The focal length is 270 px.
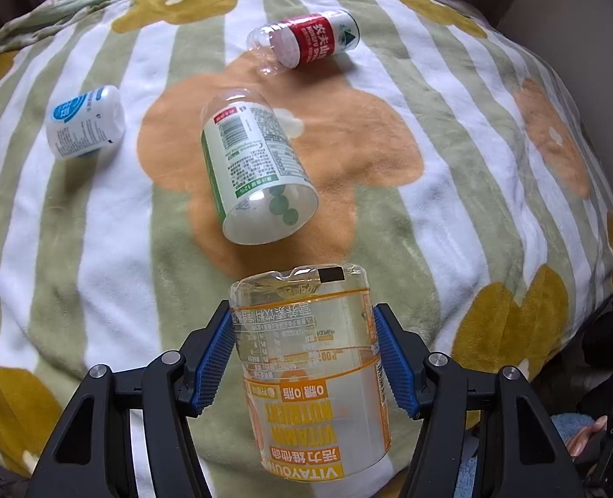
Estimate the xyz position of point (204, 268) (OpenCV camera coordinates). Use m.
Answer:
(-0.072, 0.014, 0.180)

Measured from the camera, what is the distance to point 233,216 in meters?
0.141

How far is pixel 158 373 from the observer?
6.8 cm

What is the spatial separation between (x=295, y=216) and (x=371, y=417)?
11.5 cm

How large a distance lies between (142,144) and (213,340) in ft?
0.710

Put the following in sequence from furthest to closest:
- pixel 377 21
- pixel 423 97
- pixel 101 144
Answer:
1. pixel 377 21
2. pixel 423 97
3. pixel 101 144

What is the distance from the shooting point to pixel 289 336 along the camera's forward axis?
90mm

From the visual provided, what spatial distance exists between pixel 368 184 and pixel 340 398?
188mm

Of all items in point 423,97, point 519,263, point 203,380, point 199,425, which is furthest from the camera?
point 423,97

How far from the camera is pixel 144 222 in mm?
183

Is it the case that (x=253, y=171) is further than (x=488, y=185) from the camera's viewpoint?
No

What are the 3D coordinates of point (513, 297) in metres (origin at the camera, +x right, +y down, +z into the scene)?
(0.213, 0.051, 0.211)

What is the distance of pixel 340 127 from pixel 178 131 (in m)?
0.158

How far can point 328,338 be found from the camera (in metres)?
0.089

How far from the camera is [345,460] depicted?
0.076 m

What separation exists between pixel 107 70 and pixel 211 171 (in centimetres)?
31.4

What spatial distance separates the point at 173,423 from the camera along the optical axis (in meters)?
0.051

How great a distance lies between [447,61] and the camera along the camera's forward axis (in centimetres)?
31.1

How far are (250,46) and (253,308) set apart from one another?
1.038 ft

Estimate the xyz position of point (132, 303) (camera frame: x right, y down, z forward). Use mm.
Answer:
(-123, 39, 159)

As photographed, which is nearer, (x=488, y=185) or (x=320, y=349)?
(x=320, y=349)

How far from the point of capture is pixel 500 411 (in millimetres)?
52

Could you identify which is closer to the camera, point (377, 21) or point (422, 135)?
point (422, 135)
